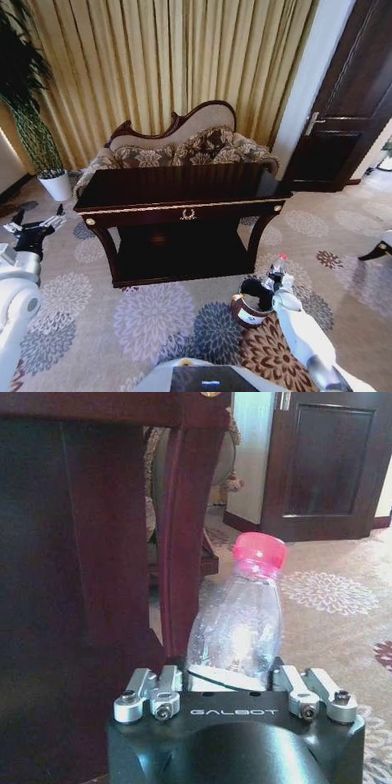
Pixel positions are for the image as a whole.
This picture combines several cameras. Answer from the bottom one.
How far into the scene is pixel (370, 705), counting from the camera? I need it in cm. Format: JSON
Answer:
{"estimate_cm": 79.0}
Straight-line distance, pixel (296, 613) to pixel (370, 705)? I need it in cm. Format: JSON
Answer:
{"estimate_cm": 44.9}
Depth of pixel (350, 499) from the viewer? I need it in cm. Format: JSON
Answer:
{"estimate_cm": 195.2}
Quick one: pixel (100, 661) nearer the lens than pixel (374, 613)? Format: JSON
Answer:
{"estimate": true}
